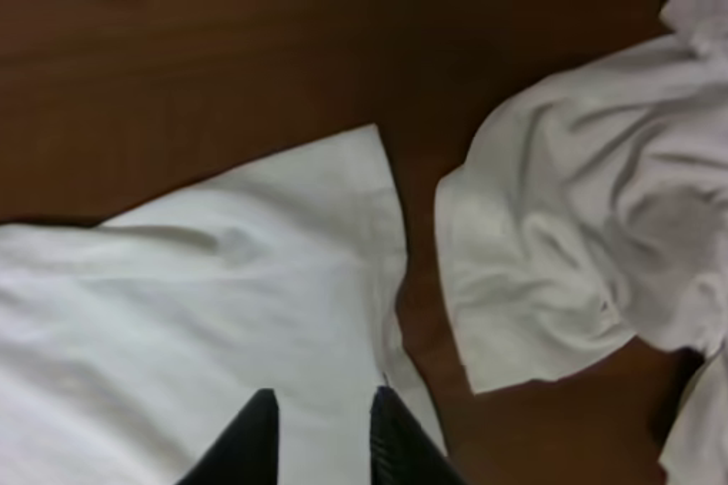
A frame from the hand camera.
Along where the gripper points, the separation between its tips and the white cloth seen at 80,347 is 0.139 meters.
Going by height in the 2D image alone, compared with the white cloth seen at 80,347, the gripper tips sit lower.
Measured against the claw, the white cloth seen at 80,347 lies left.
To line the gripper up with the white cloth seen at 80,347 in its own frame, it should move 0.137 meters to the left and 0.082 meters down.
